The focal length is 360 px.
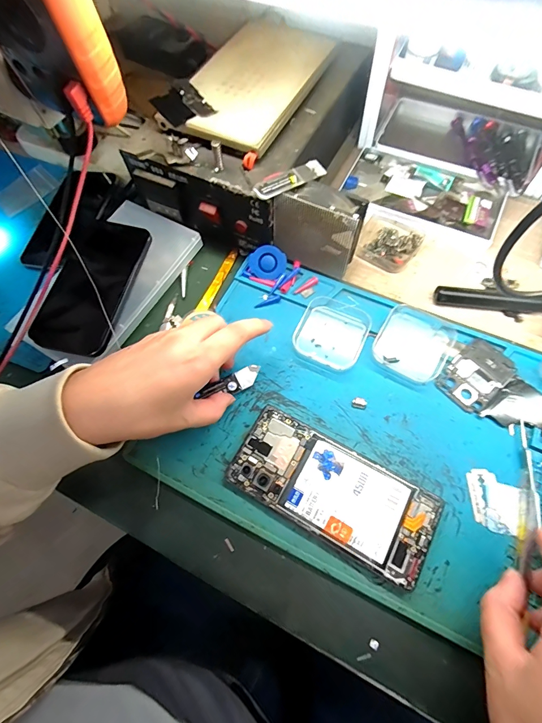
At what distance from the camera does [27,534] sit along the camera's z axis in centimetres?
92.9

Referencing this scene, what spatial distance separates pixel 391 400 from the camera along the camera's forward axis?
323 millimetres

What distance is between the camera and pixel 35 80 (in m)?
0.278

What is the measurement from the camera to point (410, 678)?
0.809 feet

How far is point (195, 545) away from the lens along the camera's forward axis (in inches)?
11.28

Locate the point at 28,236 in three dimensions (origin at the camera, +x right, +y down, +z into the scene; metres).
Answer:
(-0.275, -0.142, 0.408)

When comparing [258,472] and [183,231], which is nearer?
[258,472]

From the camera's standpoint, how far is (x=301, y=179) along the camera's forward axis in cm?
31.5

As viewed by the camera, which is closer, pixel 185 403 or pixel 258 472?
pixel 185 403

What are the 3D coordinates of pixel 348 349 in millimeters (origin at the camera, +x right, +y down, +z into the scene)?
(74, -12, 344)

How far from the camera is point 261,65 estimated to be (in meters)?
0.355

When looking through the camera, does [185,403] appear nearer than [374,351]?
Yes

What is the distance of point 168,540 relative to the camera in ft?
0.954

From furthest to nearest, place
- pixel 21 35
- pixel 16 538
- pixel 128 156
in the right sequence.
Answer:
pixel 16 538
pixel 128 156
pixel 21 35

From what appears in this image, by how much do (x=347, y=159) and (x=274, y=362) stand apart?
293mm

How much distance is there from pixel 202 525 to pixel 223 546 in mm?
24

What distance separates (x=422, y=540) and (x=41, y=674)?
1.008 feet

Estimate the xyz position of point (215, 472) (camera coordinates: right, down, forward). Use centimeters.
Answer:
(-4.7, 9.4, 30.5)

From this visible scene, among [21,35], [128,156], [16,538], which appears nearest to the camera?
[21,35]

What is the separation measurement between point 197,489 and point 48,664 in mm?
177

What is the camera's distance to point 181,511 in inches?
11.64

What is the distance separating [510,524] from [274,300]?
27.7cm

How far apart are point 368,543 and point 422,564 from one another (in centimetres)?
4.2
